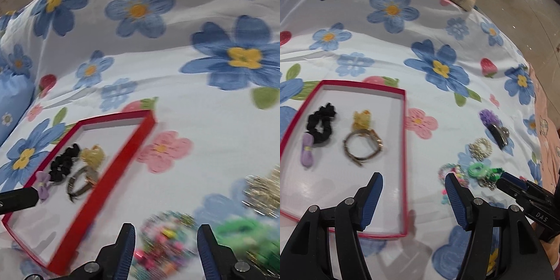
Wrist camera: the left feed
From the viewpoint of this photo, point (279, 144) is 21 cm away.
Between point (175, 186) and point (114, 259), the one closer to the camera is point (114, 259).
The red-rimmed tray located at (107, 178) sits 26 cm from the camera.
Between the red-rimmed tray located at (107, 178) and point (40, 260), the distance is 15 cm.
